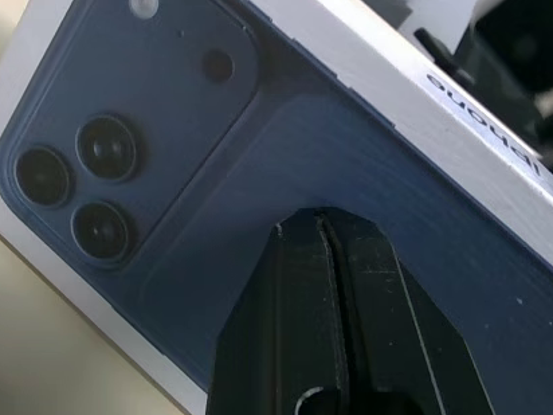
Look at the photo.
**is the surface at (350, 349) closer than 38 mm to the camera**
no

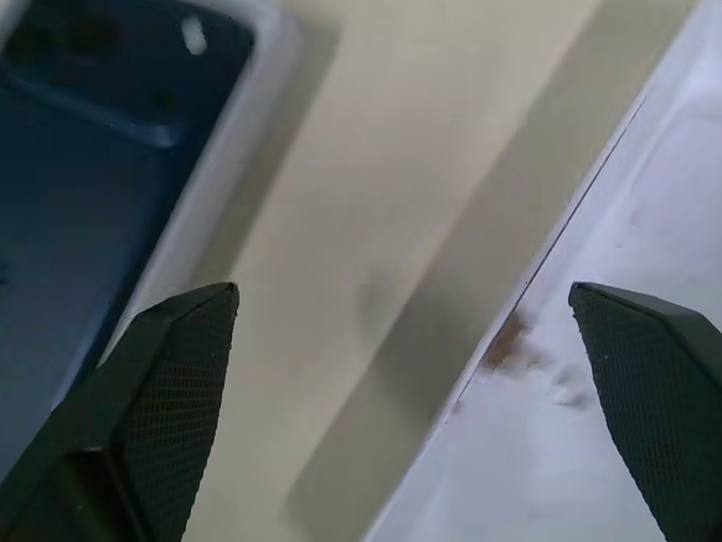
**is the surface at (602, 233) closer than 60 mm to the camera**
no

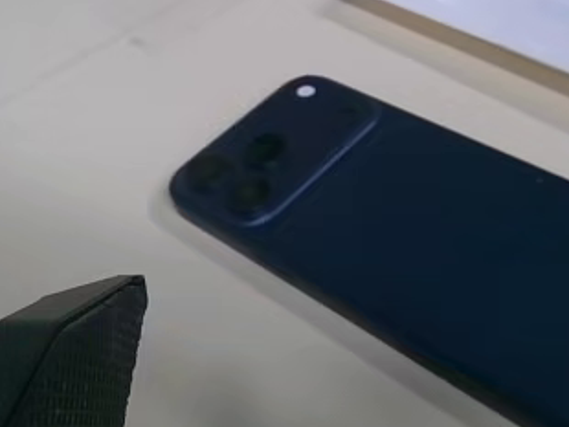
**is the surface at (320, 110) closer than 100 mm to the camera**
no

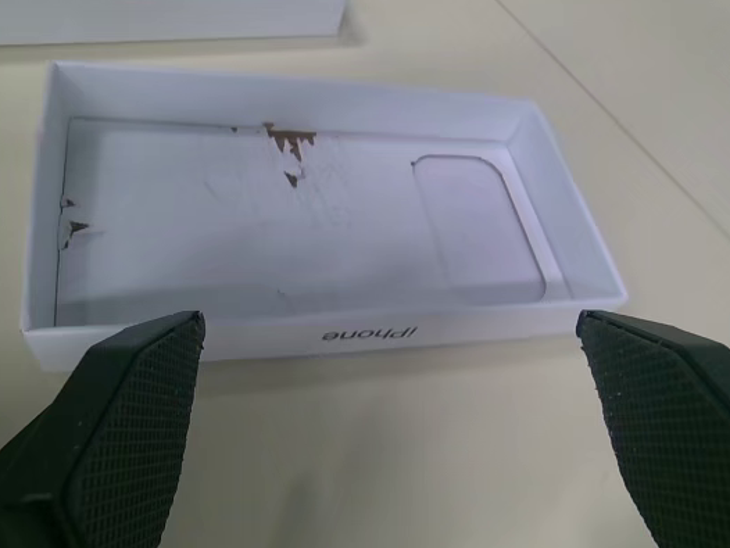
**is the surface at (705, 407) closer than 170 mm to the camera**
yes

